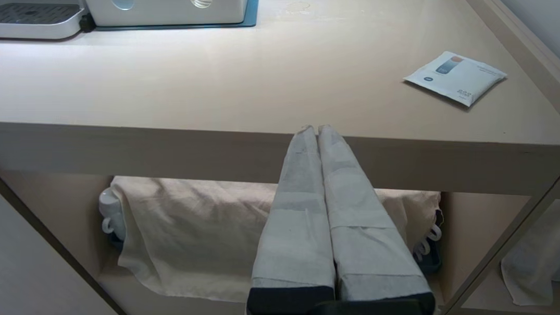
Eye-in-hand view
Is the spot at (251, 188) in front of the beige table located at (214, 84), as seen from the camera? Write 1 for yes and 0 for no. 0
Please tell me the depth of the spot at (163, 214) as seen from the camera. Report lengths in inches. 30.1
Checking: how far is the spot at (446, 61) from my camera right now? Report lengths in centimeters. 50.7
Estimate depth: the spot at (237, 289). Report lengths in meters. 0.777
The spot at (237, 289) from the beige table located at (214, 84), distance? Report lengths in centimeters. 49.5
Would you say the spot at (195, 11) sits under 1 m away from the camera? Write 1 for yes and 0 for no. 1
